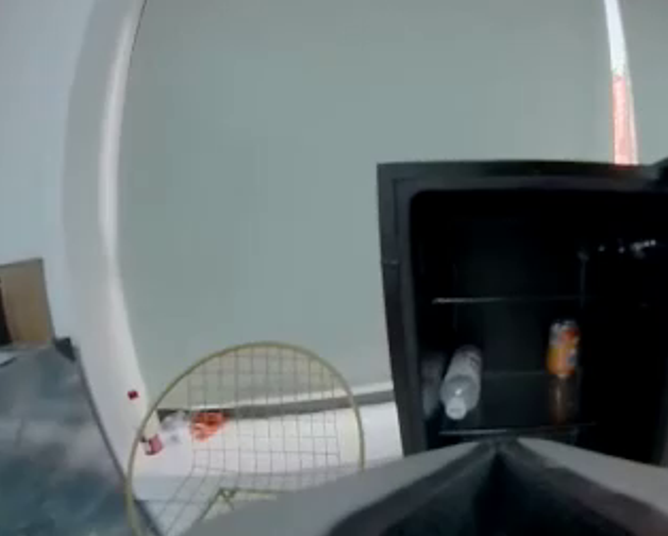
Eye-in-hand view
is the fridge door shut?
No, it's open and you can see the shelves inside.
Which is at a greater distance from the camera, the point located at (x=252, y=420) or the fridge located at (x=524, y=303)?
The point located at (x=252, y=420).
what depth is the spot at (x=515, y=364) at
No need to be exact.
About 58 cm.
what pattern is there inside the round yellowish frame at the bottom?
It has a grid of thin crossing strings.
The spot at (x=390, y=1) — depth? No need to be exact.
About 91 cm.
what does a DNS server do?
turns domain names into IP addresses
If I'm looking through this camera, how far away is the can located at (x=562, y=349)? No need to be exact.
About 49 cm.
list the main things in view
open black mini fridge, bottle, can, racket, gripper
